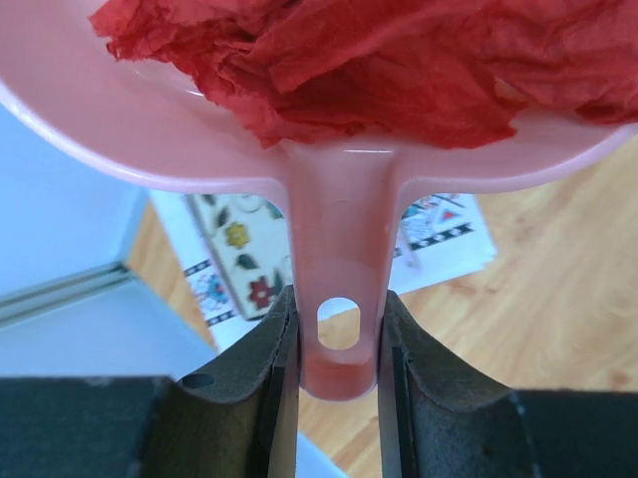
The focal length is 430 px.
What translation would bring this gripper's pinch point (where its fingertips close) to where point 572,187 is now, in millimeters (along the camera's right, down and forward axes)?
(218, -65, 221)

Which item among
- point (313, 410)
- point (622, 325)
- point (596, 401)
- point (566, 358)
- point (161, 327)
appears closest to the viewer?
point (596, 401)

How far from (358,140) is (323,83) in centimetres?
1.6

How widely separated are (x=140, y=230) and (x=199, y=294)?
0.474 ft

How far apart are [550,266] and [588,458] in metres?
0.42

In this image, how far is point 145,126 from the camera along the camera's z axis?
0.360 ft

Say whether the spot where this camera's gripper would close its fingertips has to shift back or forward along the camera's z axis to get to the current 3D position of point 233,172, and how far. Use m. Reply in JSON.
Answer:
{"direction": "back", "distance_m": 0.043}

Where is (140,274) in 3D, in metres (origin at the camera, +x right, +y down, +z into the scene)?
(-0.279, 0.056, 0.692)

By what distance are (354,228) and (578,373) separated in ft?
1.33

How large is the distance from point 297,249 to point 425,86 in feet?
0.17

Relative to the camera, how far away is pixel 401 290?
0.47 m

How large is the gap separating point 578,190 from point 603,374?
0.590 ft

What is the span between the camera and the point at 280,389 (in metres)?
0.07

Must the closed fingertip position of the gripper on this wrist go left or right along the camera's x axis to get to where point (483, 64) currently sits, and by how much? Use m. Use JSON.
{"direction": "right", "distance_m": 0.027}

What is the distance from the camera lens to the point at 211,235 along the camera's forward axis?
0.57 m

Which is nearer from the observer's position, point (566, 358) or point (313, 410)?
point (566, 358)

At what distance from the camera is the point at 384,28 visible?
8.6cm

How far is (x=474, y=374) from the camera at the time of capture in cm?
7.6

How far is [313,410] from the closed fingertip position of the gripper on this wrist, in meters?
0.48

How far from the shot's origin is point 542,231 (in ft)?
1.28

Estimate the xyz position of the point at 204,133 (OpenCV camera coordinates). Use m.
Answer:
(-0.029, -0.027, 0.112)

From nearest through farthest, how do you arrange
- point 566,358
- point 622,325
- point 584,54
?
point 584,54, point 622,325, point 566,358

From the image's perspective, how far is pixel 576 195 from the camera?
370 millimetres

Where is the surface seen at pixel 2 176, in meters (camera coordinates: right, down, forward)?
(-0.342, -0.067, 0.485)

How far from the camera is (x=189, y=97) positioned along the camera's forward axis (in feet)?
0.38

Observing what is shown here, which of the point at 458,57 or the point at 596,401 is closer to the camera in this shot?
the point at 596,401

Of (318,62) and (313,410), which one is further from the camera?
(313,410)
